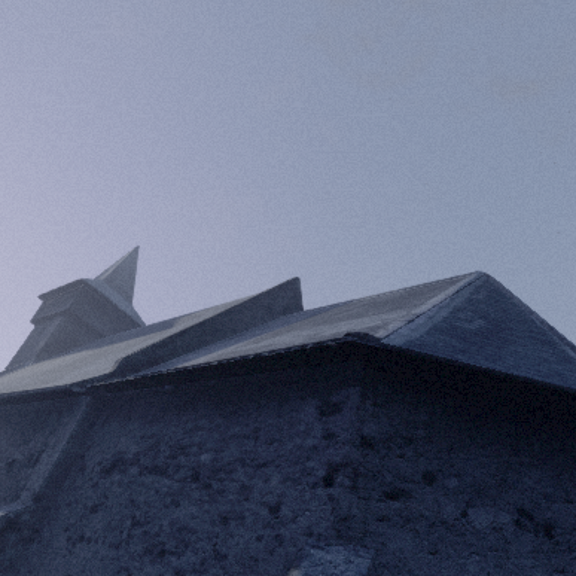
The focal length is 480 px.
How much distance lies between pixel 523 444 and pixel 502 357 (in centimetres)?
130

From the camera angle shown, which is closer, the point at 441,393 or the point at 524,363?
the point at 441,393

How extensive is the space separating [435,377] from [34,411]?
349 inches

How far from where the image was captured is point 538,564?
454cm

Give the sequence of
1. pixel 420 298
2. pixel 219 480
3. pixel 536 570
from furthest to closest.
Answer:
pixel 420 298
pixel 219 480
pixel 536 570

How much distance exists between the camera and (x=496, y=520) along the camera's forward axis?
4.78 m

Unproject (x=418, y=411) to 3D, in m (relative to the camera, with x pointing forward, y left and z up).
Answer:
(5.49, -1.53, -1.48)

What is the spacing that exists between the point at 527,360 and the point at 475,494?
7.23 feet

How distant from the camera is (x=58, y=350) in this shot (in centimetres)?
2161

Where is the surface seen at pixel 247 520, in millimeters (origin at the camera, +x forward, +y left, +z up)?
(5380, 468, -2743)

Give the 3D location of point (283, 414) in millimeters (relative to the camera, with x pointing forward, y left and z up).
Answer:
(6134, 57, -1696)

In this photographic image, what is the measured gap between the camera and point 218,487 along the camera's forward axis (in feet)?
19.7

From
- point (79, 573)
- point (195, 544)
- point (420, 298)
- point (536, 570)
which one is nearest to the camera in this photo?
point (536, 570)

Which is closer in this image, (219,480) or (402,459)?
(402,459)

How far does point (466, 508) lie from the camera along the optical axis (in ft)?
15.9

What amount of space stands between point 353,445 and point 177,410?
139 inches

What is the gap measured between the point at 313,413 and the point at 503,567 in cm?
254

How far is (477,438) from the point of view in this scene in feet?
17.4

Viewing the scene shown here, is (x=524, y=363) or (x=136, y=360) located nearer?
(x=524, y=363)

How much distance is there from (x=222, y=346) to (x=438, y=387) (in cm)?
593

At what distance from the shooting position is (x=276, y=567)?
477 cm

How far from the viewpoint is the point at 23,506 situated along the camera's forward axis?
25.9 ft

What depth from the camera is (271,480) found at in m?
5.55
